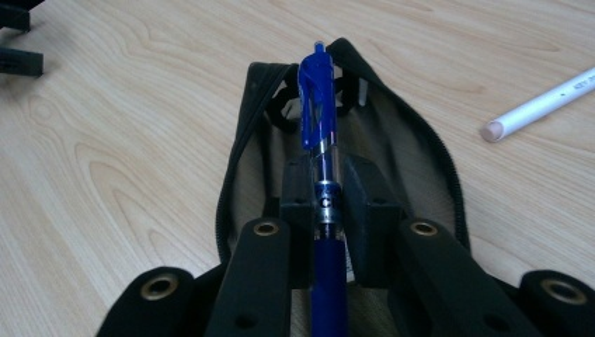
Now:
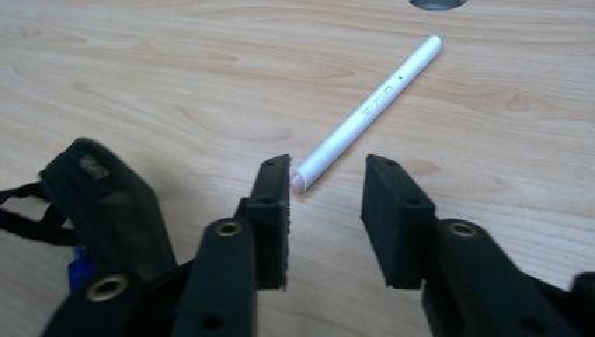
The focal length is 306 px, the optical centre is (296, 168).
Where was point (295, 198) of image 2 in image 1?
[483, 145]
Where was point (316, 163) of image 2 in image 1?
[517, 119]
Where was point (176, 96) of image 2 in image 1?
[369, 30]
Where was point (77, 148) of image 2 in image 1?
[340, 44]
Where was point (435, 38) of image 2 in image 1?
out of view
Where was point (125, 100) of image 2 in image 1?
[319, 23]
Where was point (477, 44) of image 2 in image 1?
out of view
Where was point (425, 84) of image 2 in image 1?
out of view
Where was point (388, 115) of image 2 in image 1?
[593, 97]
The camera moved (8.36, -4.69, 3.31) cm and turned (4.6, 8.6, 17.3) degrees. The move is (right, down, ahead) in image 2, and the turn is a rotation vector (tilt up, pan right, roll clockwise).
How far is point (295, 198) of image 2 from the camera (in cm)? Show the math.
In image 1: (483, 145)
Lens distortion: small
Corrected for the turn = (483, 145) rotated by (-4.6, -8.6, -17.3) degrees = (414, 126)
Shift in x = 414 - 295 = 119 px
Pixels from centre = 414 - 296 = 118 px
Depth = (focal length * move right - pixels from centre * move ahead) / shift = (306 * 8.36 - 118 * 3.31) / 119 = (2558.16 - 390.58) / 119 = 2167.58 / 119 = 18.2 cm
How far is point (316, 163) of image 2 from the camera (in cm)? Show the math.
In image 1: (517, 119)
Lens distortion: small
Corrected for the turn = (517, 119) rotated by (-4.6, -8.6, -17.3) degrees = (433, 96)
Shift in x = 433 - 316 = 117 px
Pixels from centre = 433 - 296 = 137 px
Depth = (focal length * move right - pixels from centre * move ahead) / shift = (306 * 8.36 - 137 * 3.31) / 117 = (2558.16 - 453.47) / 117 = 2104.69 / 117 = 18.0 cm
